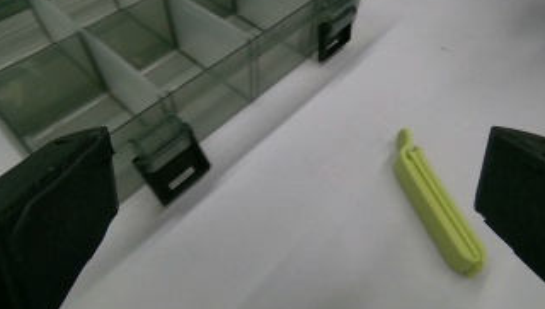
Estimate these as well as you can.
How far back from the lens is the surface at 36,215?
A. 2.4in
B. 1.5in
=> A. 2.4in
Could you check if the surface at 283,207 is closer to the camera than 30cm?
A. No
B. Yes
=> B. Yes
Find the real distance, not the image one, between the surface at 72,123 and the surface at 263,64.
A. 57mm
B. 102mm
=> B. 102mm
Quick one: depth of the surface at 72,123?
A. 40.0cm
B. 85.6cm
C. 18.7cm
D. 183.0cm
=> C. 18.7cm
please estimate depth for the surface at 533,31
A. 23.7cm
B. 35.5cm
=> A. 23.7cm
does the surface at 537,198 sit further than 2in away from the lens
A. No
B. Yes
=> B. Yes
